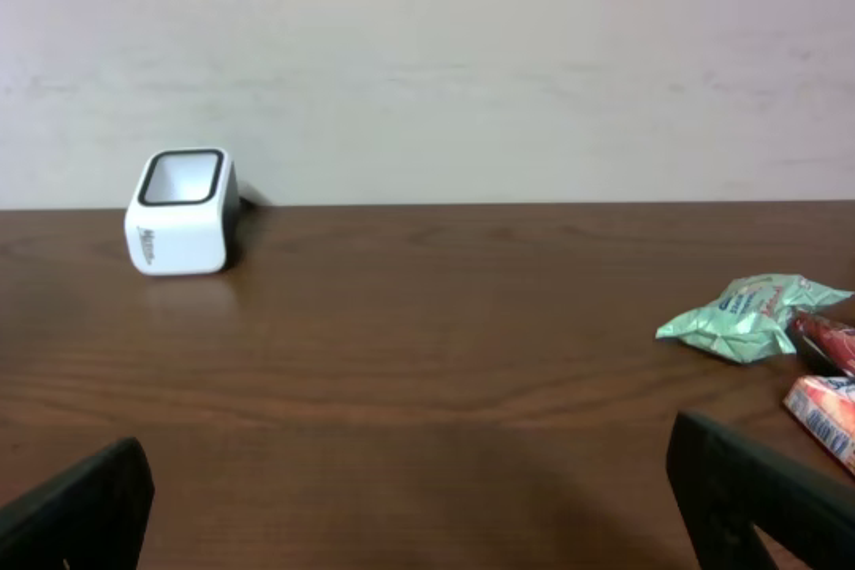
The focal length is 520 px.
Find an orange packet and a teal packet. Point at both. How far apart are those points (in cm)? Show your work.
Orange packet: pixel (847, 418), depth: about 28.5 cm
Teal packet: pixel (738, 325), depth: about 34.5 cm
Difference across the image: about 5.1 cm
Depth difference = 34.5 - 28.5 = 6.0 cm
Distance = sqrt(difference across the image^2 + depth difference^2) = sqrt(5.1^2 + 6.0^2) = 7.9 cm
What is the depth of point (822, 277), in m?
0.458
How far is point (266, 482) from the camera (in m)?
0.289
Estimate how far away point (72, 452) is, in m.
0.309
